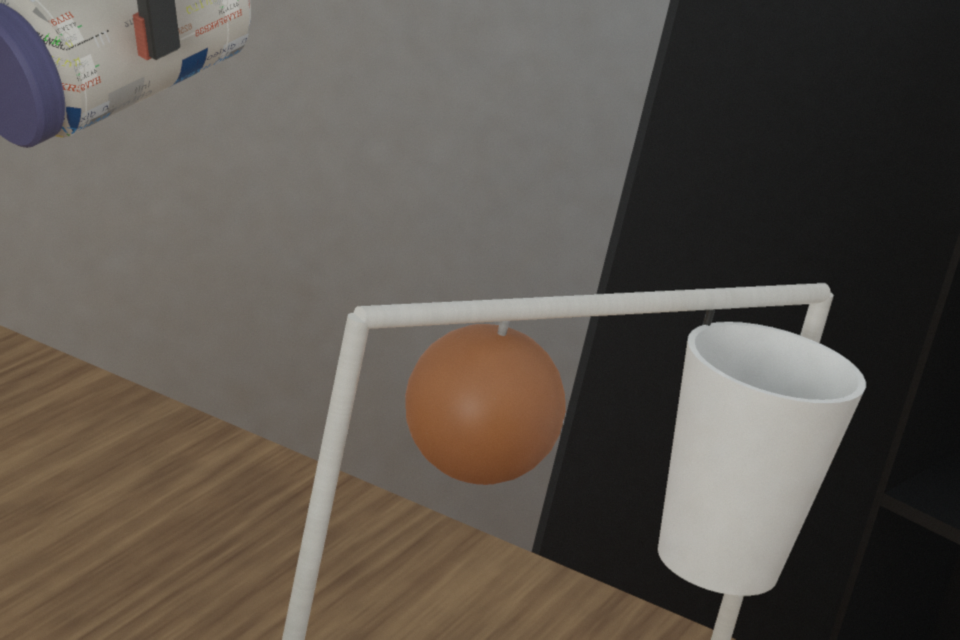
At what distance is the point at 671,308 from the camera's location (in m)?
0.881

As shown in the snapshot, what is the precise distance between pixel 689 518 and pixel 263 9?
2002mm

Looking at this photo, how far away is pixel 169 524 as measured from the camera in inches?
50.37

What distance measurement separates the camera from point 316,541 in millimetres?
829

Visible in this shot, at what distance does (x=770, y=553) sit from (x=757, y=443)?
0.192 ft

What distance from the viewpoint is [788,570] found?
2218 millimetres

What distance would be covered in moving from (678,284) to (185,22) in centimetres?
110.2

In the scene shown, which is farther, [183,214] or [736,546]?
[183,214]

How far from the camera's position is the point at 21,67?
2.906 feet

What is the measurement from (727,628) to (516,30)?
1.925 metres

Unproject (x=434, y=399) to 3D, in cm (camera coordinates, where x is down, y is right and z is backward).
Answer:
(3.2, -1.8, -82.9)

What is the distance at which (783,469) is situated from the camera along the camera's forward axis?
86.2 cm

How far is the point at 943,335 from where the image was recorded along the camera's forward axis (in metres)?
2.173

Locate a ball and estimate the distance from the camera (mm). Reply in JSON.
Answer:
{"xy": [485, 404], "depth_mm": 822}

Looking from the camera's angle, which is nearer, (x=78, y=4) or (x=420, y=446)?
(x=420, y=446)

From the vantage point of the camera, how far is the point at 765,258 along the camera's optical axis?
79.23 inches

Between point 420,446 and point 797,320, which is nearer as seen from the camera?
point 420,446

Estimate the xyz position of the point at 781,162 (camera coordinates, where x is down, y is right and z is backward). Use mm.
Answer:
(-150, 287, -1969)
